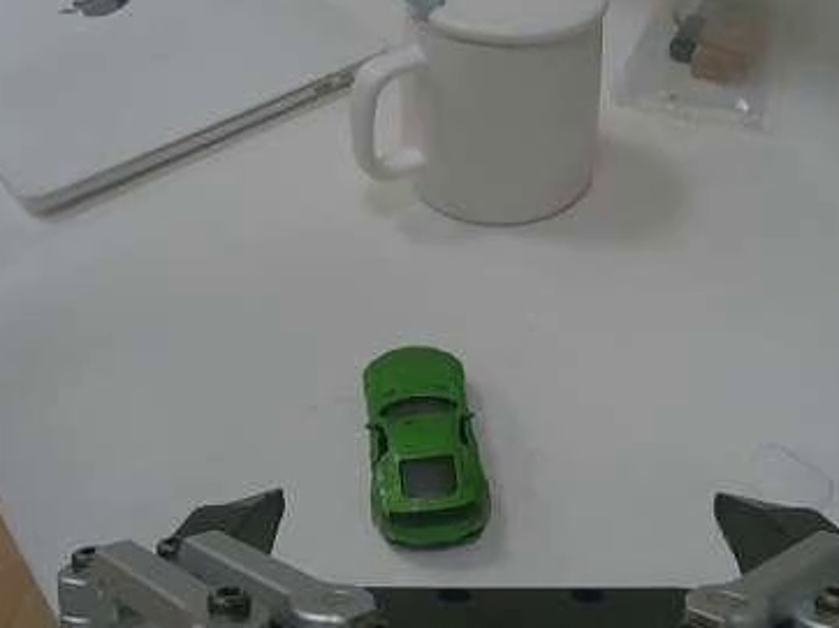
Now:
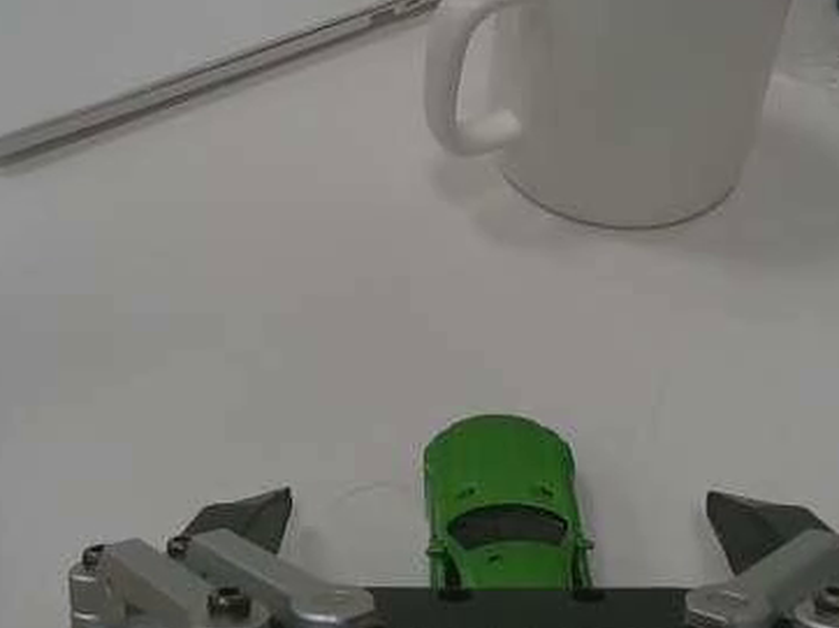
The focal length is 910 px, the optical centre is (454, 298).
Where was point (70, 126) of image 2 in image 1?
[97, 183]
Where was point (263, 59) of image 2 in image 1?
[235, 125]
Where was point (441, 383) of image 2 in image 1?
[378, 335]
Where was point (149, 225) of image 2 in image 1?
[162, 248]
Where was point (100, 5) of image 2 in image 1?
[109, 95]
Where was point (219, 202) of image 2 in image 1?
[211, 229]
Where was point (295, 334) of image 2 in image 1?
[274, 312]
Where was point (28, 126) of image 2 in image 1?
[67, 185]
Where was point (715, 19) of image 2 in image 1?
[543, 72]
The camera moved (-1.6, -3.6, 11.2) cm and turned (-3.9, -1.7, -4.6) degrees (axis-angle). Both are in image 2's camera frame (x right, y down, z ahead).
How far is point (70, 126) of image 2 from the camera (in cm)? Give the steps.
In image 1: (97, 183)
Lens distortion: small
Corrected for the turn = (97, 183) rotated by (3.9, 1.7, 4.6) degrees = (137, 94)
Parallax in x = 137 - 70 = 67 px
Pixels from centre = 137 - 454 = -317 px
Depth = (focal length · move right - pixels from centre · move ahead) / parallax = (910 · (-1.6) - (-317) · 11.2) / 67 = (-1456 - (-3550.4)) / 67 = 2094.4 / 67 = 31.3 cm
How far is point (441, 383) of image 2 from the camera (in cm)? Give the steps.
In image 1: (378, 335)
Lens distortion: small
Corrected for the turn = (378, 335) rotated by (3.9, 1.7, 4.6) degrees = (405, 268)
Parallax in y = 268 - 383 = -115 px
Pixels from centre = 268 - 298 = -30 px
Depth = (focal length · move down - pixels from centre · move ahead) / parallax = (910 · (-3.6) - (-30) · 11.2) / (-115) = (-3276 - (-336)) / (-115) = -2940 / (-115) = 25.6 cm
